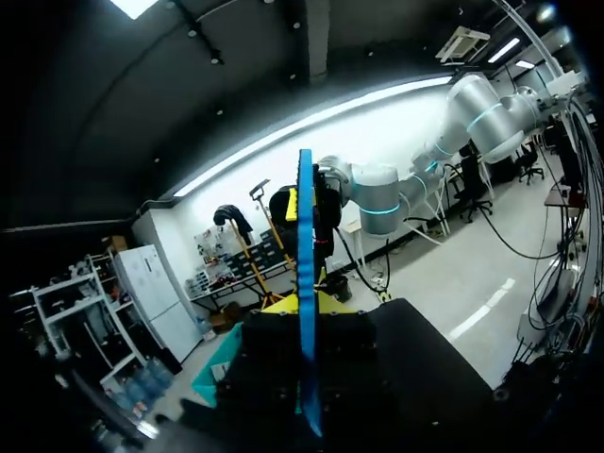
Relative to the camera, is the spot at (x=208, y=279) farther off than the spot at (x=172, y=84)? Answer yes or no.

yes

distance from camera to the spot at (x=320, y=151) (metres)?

approximately 3.13 m

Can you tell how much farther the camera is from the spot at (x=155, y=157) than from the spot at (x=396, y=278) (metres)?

approximately 0.58 m

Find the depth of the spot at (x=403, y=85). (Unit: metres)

approximately 2.68 m

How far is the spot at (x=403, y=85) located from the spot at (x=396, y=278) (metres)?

approximately 3.30 m

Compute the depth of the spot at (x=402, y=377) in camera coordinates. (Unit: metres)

approximately 0.33 m

